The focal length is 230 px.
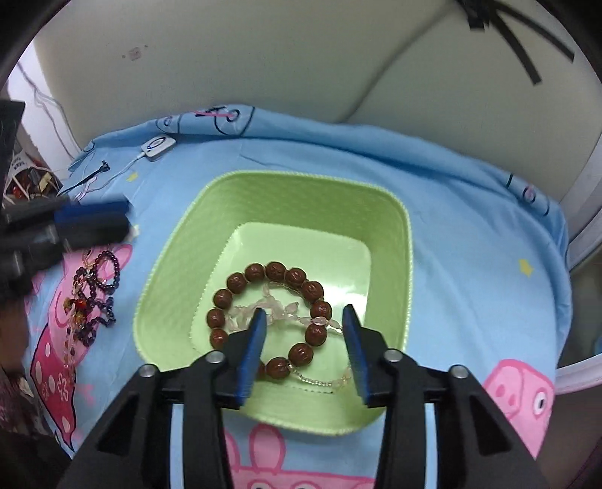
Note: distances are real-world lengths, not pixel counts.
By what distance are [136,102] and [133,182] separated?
0.642ft

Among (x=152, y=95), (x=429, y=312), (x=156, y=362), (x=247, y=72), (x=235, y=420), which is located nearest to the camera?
(x=156, y=362)

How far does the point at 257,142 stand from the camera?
27.9 centimetres

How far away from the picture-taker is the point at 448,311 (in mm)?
158

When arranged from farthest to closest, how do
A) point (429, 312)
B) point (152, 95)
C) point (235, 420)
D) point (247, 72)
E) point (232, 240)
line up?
point (152, 95) → point (247, 72) → point (232, 240) → point (429, 312) → point (235, 420)

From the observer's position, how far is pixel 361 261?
7.49 inches

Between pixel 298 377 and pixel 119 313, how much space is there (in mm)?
196

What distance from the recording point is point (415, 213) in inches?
8.40

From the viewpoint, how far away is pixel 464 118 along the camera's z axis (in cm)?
19.0

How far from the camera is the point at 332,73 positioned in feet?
0.690

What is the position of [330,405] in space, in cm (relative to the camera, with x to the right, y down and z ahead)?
(1.6, 8.8, 11.7)

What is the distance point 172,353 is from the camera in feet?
0.439

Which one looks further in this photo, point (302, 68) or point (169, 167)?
point (169, 167)

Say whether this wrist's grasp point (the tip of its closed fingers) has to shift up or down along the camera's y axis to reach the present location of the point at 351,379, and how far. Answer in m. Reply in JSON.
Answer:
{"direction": "down", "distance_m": 0.046}

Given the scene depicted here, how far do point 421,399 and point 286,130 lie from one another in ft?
0.957

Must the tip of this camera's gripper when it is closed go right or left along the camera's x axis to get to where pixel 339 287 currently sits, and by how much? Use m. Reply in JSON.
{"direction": "right", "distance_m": 0.028}

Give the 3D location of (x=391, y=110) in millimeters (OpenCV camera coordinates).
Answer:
(108, -180, 227)

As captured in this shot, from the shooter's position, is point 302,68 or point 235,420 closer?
point 235,420

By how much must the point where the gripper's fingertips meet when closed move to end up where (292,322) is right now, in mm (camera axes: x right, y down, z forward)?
(-9, 10, 35)

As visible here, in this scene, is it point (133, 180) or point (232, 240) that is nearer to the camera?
point (232, 240)

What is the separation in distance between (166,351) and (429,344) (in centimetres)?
19.2

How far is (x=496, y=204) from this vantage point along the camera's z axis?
198 mm

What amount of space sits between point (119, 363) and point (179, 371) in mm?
171

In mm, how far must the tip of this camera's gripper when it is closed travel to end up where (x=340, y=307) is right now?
52

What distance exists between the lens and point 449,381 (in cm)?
6.1

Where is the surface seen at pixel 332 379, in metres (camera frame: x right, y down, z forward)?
(0.020, 0.084, 0.144)

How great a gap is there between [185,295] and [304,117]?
0.268m
